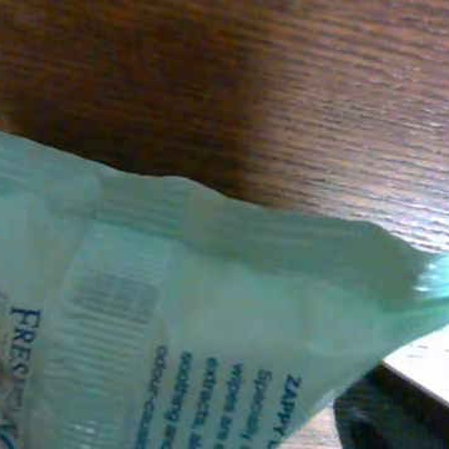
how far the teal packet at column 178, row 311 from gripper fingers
3.7 cm.
